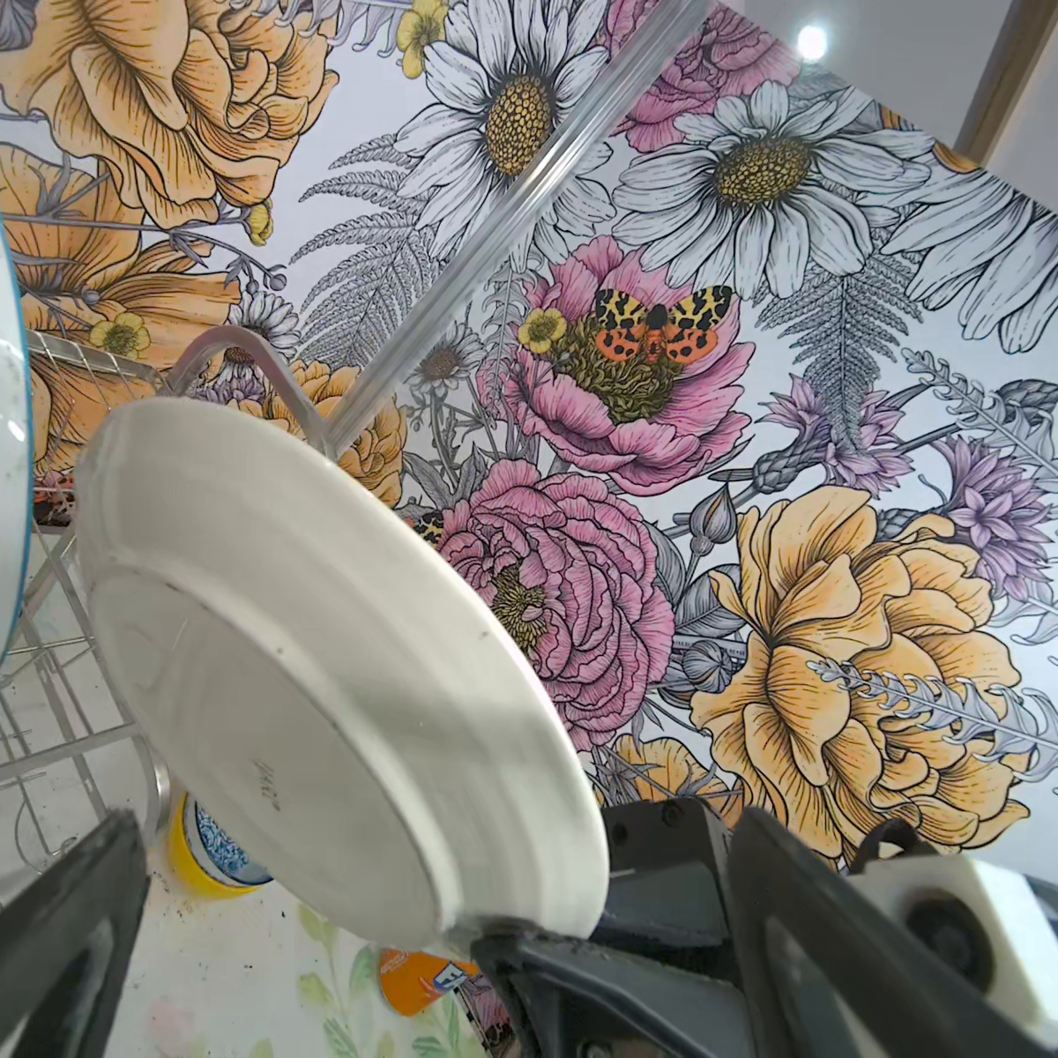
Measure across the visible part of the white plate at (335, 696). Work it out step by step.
Actual span ≈ 17.0 cm
Edges: (88, 449), (573, 934)
Span in the image = √((573 − 88)² + (934 − 449)²) = 686 px
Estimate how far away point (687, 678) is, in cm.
66.0
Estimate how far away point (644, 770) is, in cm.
67.3
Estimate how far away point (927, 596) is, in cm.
56.4
